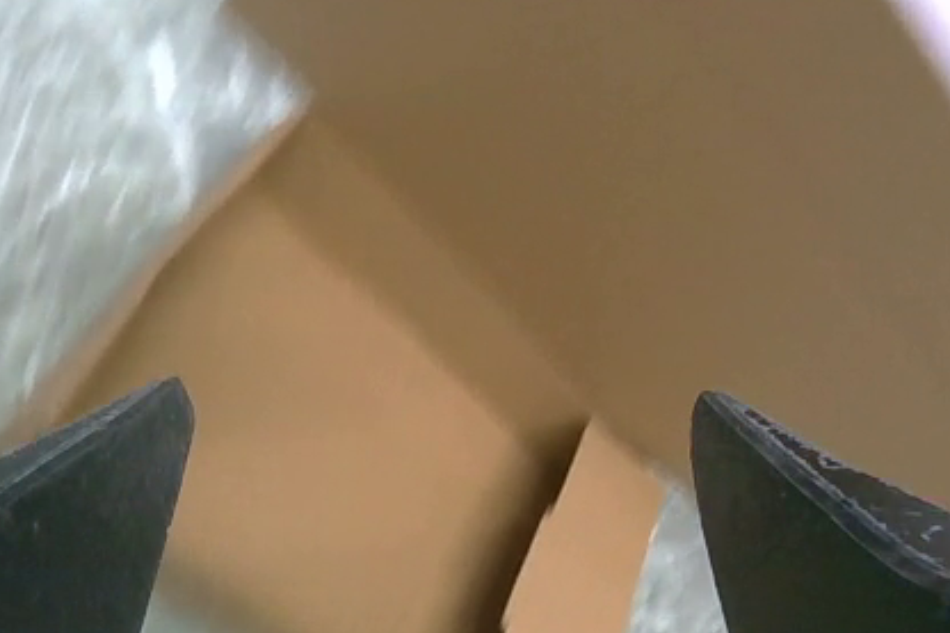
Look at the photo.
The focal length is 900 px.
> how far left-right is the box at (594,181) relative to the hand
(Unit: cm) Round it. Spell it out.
Right: five centimetres
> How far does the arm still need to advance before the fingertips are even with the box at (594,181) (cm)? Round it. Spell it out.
Sixteen centimetres
